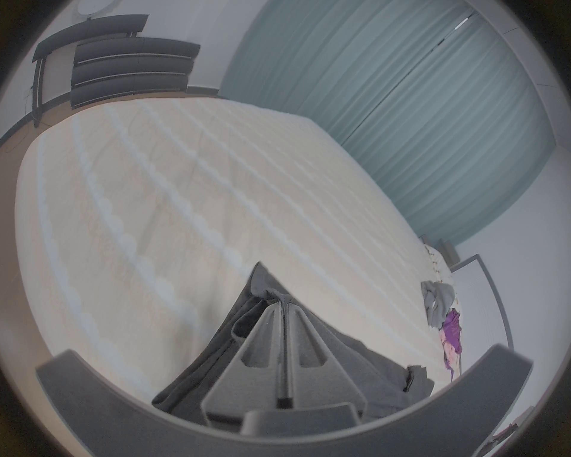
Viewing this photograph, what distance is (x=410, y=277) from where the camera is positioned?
1.537 feet

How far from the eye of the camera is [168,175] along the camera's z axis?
0.17m

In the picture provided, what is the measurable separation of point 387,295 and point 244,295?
0.34 m

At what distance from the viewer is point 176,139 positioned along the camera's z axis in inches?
8.34

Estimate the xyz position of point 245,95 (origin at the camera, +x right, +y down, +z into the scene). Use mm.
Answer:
(-448, -1490, 1372)

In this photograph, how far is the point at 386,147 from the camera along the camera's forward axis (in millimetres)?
1123

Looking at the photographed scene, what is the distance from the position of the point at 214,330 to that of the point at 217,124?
0.39m

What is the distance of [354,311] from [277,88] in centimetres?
183.9

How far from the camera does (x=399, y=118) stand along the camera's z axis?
3.088 feet

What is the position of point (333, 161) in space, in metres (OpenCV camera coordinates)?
(0.208, -0.290, 0.624)

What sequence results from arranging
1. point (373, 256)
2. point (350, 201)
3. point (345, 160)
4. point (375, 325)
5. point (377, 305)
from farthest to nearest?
point (345, 160), point (350, 201), point (373, 256), point (377, 305), point (375, 325)

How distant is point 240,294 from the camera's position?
153 mm

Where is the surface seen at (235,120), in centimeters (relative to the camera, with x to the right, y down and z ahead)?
(-13.8, -29.8, 36.0)

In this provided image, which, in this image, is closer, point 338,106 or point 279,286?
point 279,286

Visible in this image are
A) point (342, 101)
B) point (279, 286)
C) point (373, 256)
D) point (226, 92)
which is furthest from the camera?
point (226, 92)

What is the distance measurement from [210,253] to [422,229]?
192.6 centimetres

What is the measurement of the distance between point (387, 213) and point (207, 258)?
0.86 meters

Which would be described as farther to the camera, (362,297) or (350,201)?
(350,201)

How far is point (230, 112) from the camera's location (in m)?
0.37

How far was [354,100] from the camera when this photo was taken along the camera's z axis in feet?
3.37

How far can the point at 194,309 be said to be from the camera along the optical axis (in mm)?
120

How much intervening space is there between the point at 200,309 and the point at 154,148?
0.24 metres

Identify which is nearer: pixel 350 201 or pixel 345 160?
pixel 350 201
